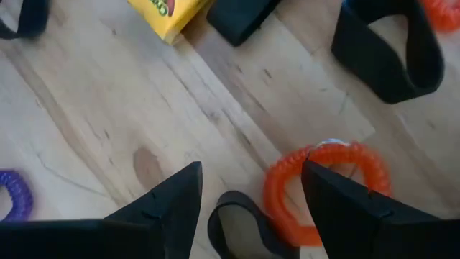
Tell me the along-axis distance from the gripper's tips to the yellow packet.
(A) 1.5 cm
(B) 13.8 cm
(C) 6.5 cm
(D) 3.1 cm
(D)
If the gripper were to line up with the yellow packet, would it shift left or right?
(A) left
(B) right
(A)
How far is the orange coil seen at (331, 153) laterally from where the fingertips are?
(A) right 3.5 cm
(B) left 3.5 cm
(A)
